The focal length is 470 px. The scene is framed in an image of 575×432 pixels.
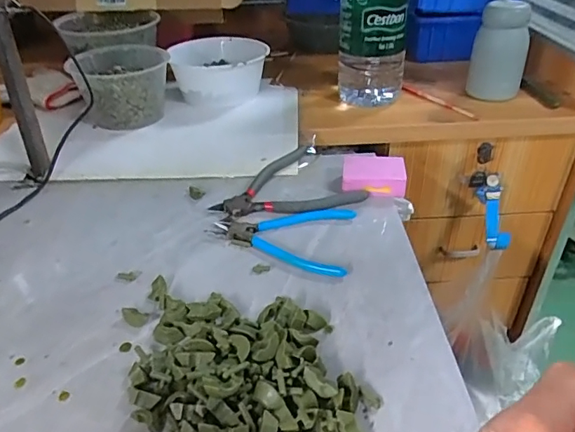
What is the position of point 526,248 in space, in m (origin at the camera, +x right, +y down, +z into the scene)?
(0.433, 0.059, 0.856)

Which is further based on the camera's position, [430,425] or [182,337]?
[182,337]

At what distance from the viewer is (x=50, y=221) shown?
551 mm

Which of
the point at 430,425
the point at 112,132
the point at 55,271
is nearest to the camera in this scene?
the point at 430,425

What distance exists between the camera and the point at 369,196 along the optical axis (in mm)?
548

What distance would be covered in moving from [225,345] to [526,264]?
0.71 m

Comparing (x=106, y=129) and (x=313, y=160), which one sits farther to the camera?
(x=106, y=129)

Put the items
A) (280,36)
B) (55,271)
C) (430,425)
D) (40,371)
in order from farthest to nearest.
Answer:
(280,36), (55,271), (40,371), (430,425)

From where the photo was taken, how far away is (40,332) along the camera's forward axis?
0.41m

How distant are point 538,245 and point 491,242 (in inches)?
6.94

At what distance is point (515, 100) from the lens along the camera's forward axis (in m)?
0.76

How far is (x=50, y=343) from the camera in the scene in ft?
1.29

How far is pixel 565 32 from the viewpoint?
798mm

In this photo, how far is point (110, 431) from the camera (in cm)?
32.7

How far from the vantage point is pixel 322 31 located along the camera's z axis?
0.99 metres

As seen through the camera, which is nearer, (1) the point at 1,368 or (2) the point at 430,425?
(2) the point at 430,425

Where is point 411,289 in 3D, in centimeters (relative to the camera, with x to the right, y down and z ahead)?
(11.3, 6.7, 43.0)

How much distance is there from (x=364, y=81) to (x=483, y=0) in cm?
39.1

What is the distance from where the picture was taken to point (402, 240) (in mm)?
488

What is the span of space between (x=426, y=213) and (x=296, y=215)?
36.4 cm

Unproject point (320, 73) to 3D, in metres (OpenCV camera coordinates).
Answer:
(0.066, -0.285, 0.951)

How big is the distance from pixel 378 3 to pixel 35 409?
0.64 meters

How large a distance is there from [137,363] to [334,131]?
45.3 cm
